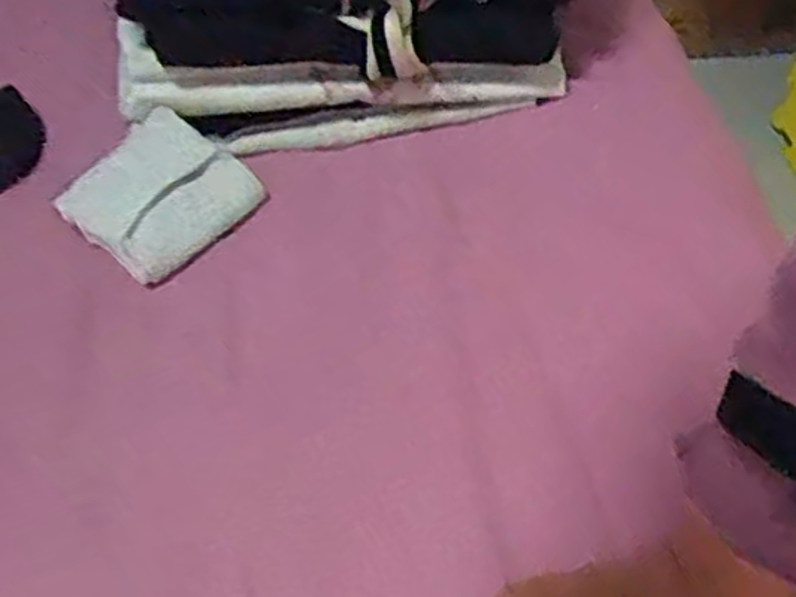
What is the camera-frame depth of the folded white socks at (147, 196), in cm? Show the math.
Opposite edges: (107, 253), (220, 144)
Actual size across the view ≈ 8.6 cm
Size in the image = sqrt((220 - 107)^2 + (253 - 144)^2) = 157 px
Focal length ≈ 950 px
Depth = focal length * actual size / size in the image = 950 * 8.6 / 157 = 52.0 cm
